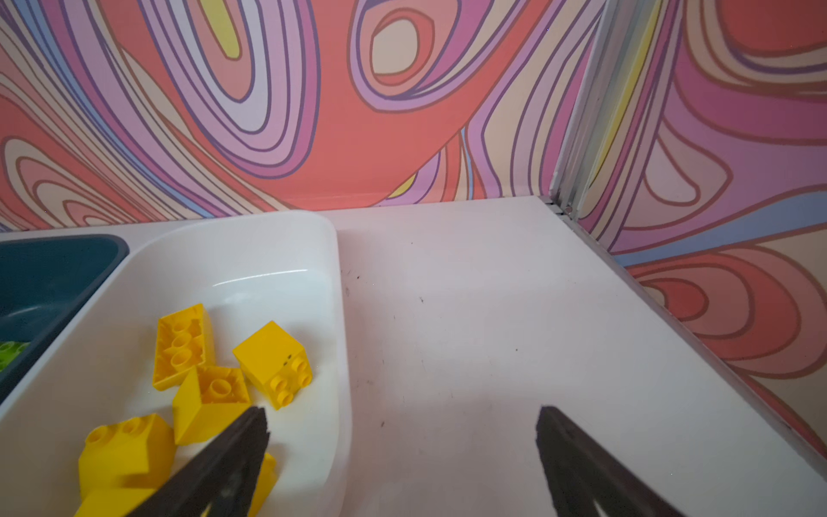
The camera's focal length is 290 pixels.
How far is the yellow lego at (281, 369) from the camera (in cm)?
19.3
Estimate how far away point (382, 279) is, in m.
0.295
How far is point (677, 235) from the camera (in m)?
0.303
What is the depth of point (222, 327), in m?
0.249
